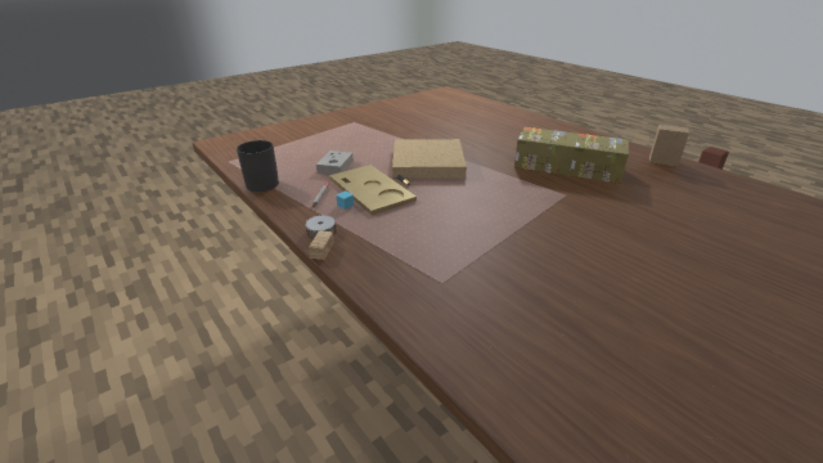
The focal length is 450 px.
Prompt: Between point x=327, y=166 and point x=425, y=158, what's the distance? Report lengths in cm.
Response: 22.8

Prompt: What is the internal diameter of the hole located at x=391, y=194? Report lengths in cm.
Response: 5.3

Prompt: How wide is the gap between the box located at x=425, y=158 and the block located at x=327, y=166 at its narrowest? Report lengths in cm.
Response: 10.0

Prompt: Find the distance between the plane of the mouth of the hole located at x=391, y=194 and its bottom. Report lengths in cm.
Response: 0.5

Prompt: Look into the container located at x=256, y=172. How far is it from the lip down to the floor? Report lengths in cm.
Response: 8.5

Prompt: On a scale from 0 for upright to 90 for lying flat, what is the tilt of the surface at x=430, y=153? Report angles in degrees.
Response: 90

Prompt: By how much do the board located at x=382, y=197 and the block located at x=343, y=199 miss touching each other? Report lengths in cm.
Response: 1.0

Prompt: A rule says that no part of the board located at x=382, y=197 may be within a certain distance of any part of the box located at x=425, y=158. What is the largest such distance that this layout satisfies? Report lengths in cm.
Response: 1.5

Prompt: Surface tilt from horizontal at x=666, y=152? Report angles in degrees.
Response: 90

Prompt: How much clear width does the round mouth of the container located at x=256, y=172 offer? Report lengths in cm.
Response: 7.2

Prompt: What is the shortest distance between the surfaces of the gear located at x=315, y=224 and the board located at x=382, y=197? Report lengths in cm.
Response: 7.9

